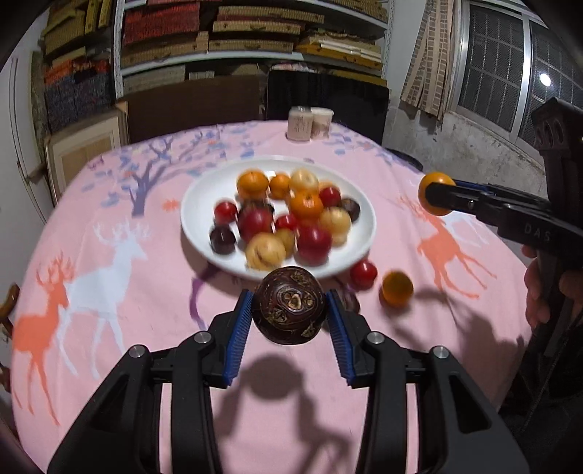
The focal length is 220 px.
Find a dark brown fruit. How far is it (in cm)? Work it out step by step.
Pixel: (288, 308)
Opposite edges: (251, 305), (325, 305)
Size in pixels = 325 − 251 = 74 px
Physical size ≈ 3.8 cm
Depth = focal length × physical size / size in pixels = 220 × 3.8 / 74 = 11.3 cm
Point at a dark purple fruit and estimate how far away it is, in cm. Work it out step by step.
Pixel: (349, 204)
Opposite edges: (343, 198), (358, 217)
Size in pixels = √((358 − 343)² + (217 − 198)²) = 24 px
Physical size ≈ 3.3 cm
Depth = focal length × physical size / size in pixels = 220 × 3.3 / 24 = 30.2 cm
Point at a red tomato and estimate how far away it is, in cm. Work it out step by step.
Pixel: (363, 274)
Opposite edges: (354, 284), (373, 264)
Size in pixels = √((373 − 354)² + (284 − 264)²) = 28 px
Physical size ≈ 3.0 cm
Depth = focal length × physical size / size in pixels = 220 × 3.0 / 28 = 23.6 cm
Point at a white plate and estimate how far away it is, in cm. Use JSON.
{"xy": [217, 185], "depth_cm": 32.5}
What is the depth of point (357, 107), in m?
1.395
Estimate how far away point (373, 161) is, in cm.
49.2
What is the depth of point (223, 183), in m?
0.333
